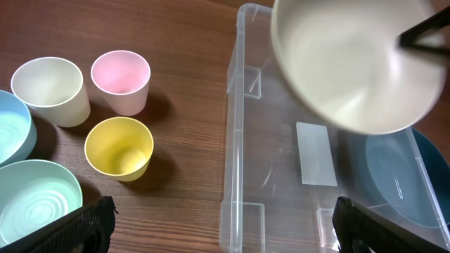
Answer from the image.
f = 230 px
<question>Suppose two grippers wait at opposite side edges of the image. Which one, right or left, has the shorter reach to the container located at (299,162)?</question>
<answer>right</answer>
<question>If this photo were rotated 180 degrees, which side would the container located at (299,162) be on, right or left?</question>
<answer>left</answer>
